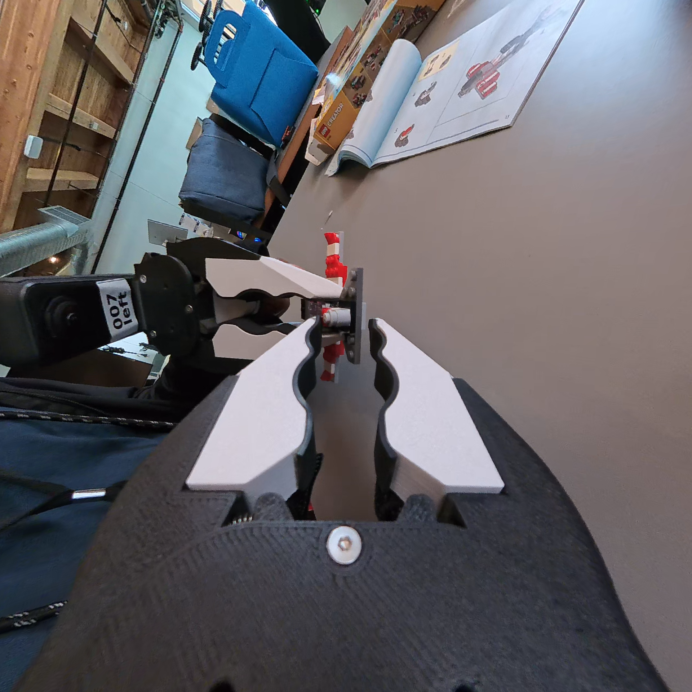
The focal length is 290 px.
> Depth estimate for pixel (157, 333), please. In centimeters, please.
Looks like 21.7 cm.
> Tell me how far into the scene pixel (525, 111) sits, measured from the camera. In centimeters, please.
That's 19.2 cm.
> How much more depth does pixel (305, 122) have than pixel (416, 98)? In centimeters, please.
By about 67.3 cm.
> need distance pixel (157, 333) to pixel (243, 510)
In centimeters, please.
Approximately 19.9 cm.
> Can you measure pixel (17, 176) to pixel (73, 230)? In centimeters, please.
About 119.8 cm apart.
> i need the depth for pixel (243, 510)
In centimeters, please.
Pixel (243, 510) sits about 6.4 cm away.
